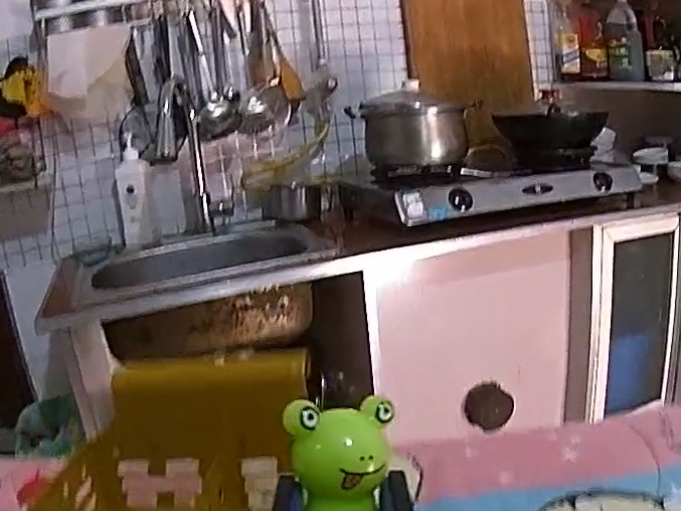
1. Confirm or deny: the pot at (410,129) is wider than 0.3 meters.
no
